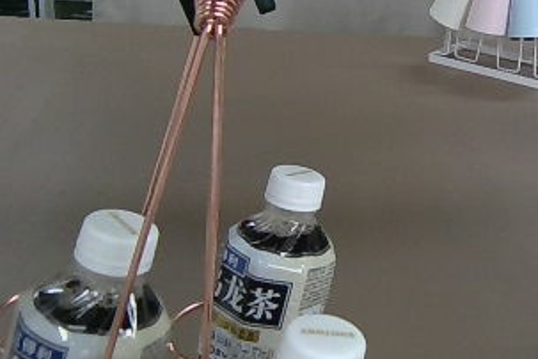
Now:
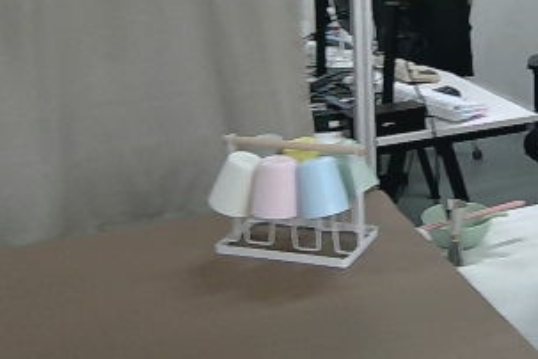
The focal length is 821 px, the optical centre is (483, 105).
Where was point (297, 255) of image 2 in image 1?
[499, 72]
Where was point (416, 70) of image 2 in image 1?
out of view
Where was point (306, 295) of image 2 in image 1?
[504, 100]
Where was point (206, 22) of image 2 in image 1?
out of view
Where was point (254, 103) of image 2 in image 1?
out of view
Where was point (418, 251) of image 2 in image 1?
out of view
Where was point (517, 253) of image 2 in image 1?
out of view
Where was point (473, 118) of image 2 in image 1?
out of view
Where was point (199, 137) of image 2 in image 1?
out of view
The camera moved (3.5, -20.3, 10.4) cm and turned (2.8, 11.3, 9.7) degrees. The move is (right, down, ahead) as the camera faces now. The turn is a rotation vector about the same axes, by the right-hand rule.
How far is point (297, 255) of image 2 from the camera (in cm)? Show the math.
Match in image 1: (499, 72)
Lens distortion: small
With the camera's turn undone = (499, 72) rotated by (-2.8, -11.3, -9.7) degrees = (334, 123)
Shift in y = 123 - 255 = -132 px
Pixels from centre = 123 - 105 = 18 px
Depth = (focal length × move down - pixels from centre × move ahead) / shift = (821 × (-20.3) - 18 × 10.4) / (-132) = (-16666.3 - 187.2) / (-132) = -16853.5 / (-132) = 127.7 cm
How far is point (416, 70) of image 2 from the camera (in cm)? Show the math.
Match in image 1: out of view, so can't triangulate
Depth ≈ 287.4 cm
